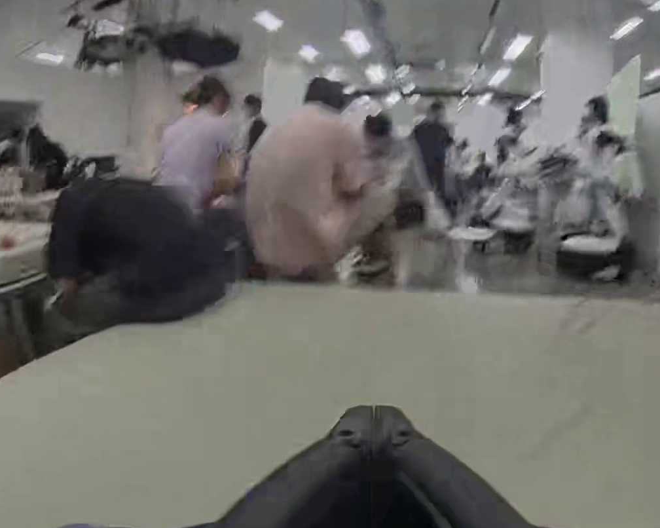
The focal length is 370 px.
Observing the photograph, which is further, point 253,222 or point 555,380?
point 253,222

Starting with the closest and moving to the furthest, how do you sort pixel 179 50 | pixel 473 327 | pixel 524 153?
pixel 473 327 < pixel 524 153 < pixel 179 50

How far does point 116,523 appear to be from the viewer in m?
0.301

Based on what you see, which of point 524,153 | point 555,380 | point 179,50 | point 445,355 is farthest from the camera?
point 179,50

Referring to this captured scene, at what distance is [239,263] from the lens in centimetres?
189.0

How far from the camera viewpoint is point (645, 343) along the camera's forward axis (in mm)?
618

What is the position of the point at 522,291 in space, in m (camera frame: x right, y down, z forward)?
(1.401, 0.213, 2.486)

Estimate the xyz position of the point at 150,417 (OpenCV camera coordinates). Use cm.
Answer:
(-27.8, 23.3, 50.3)

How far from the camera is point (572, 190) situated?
299.6 cm

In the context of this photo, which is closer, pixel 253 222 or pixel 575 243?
pixel 253 222

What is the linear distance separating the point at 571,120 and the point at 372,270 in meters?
4.285

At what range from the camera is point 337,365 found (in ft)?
2.185

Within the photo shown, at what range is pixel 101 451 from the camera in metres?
0.415

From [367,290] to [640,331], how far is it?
2.447 feet

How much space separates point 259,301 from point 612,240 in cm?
282.1

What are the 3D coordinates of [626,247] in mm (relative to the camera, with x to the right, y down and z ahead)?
(2300, -111, 2292)

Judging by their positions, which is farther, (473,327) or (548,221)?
(548,221)

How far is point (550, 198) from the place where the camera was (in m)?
3.323

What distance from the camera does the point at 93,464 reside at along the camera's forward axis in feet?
1.274

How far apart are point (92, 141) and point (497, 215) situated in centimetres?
631.4

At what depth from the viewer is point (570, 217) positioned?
3.100 meters

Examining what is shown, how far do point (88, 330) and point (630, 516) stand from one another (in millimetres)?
1123

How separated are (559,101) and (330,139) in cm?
500.7
